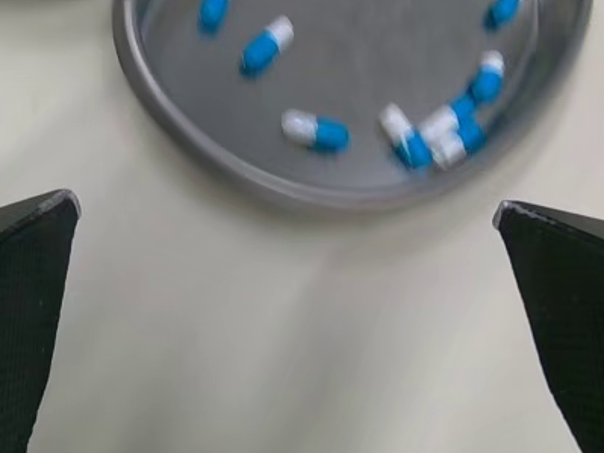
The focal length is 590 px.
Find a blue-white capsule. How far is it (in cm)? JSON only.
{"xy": [314, 132], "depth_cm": 17.4}
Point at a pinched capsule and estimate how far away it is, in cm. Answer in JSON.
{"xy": [273, 41], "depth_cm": 18.4}
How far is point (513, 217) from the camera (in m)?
0.097
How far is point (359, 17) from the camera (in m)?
0.198
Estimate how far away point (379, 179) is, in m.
0.175
